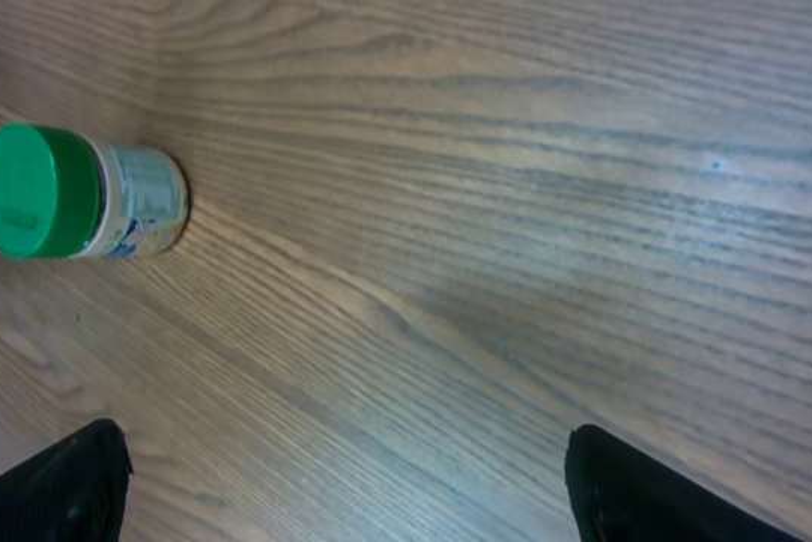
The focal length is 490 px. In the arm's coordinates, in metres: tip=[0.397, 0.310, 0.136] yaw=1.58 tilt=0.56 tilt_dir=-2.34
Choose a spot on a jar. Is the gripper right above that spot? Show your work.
Jar: at (83, 197)
Where the gripper would land: (486, 332)
Offset right in the picture ≈ -0.178 m
Offset up in the picture ≈ 0.062 m
Picture right, in the arm's axes = (cos(yaw), sin(yaw)) = (cos(1.58), sin(1.58)) = (-0.009, 1.000)
Picture up, in the arm's axes = (-sin(yaw), cos(yaw)) = (-1.000, -0.009)
Move = offset right × picture right + offset up × picture up = -0.178 × (-0.009, 1.000) + 0.062 × (-1.000, -0.009) = (-0.060, -0.179) m
Target = tip + move = (0.397, 0.310) + (-0.060, -0.179) = (0.337, 0.131) m
Length of the move = √((-0.060)² + (-0.179)²) = 0.189 m
Lined up (within 0.02 m)? 0.189 ≥ 0.02, so no
